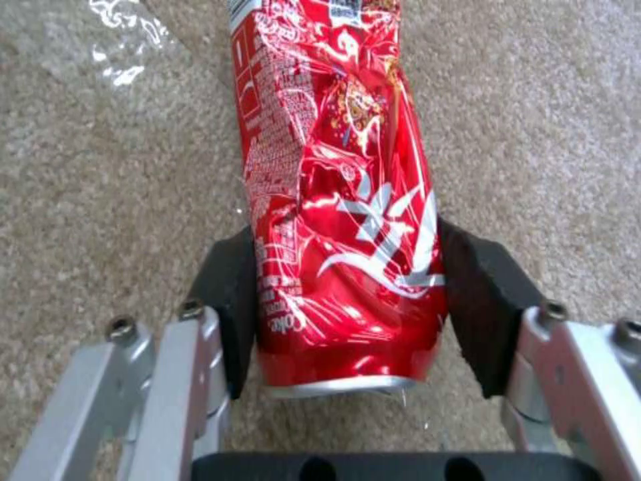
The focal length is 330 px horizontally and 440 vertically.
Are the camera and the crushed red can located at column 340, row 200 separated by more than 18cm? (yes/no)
No.
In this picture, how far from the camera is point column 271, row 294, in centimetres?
10.2cm.
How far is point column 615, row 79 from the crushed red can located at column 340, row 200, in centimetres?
21.7cm.
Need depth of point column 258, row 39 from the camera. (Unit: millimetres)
114mm.
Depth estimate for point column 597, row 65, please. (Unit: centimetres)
20.6cm.
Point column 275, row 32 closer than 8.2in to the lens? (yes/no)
Yes.
